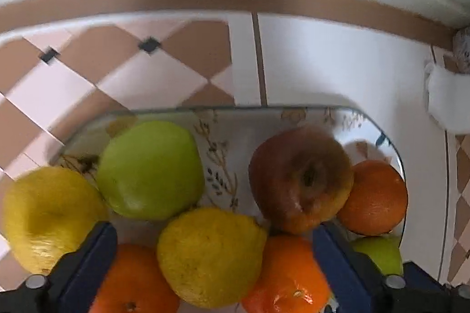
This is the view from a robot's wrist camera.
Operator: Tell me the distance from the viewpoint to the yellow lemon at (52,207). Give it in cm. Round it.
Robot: Around 11cm.
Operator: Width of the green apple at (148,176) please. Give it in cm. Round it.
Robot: I'd estimate 6cm.
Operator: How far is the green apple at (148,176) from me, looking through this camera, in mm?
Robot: 134mm, roughly.
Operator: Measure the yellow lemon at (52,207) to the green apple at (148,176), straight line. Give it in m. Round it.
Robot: I'd say 0.05m.
